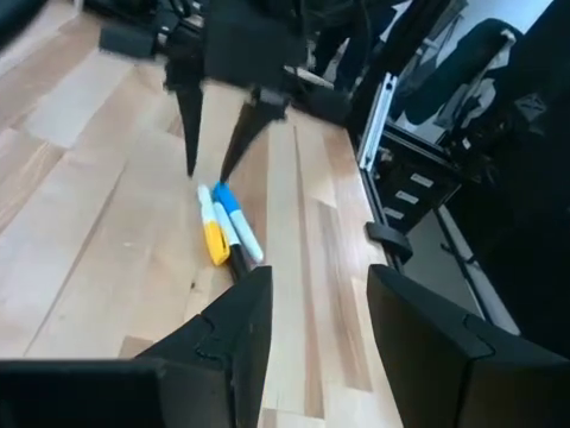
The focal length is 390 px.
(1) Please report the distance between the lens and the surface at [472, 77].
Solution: 89.0 in.
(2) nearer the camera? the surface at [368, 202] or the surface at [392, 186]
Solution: The surface at [368, 202].
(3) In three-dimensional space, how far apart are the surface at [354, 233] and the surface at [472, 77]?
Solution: 89.2 in.
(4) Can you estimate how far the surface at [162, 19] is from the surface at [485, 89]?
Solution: 92.5 in.
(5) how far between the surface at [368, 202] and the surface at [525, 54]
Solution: 100.1 in.
